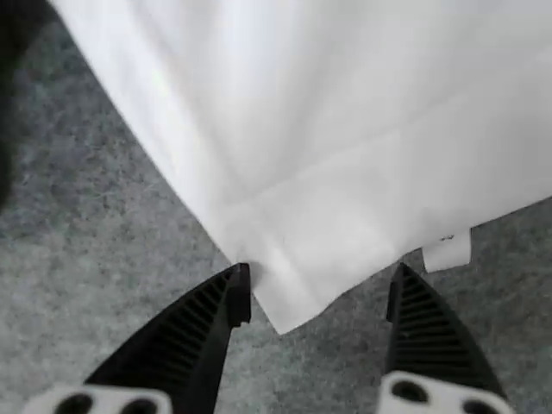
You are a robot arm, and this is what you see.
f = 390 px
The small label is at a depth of 13.1 cm.
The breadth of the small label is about 1.5 cm.
